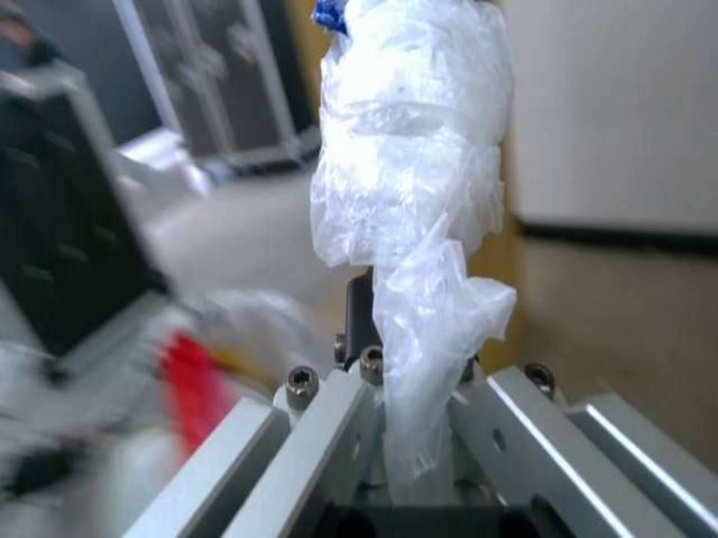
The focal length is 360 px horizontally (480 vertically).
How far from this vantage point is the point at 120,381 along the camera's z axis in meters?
1.11

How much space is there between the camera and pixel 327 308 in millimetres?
948
